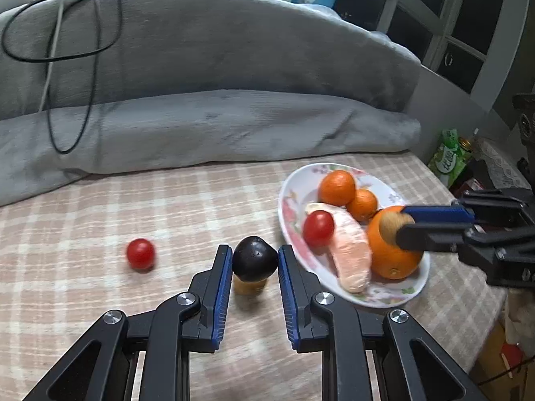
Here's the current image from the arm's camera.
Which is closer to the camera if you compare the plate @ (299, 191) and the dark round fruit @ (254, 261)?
The dark round fruit

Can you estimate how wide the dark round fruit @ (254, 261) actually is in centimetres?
Roughly 2.3 centimetres

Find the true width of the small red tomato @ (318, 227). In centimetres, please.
Roughly 2.8 centimetres

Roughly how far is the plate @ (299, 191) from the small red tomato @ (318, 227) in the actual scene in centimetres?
Roughly 5.7 centimetres

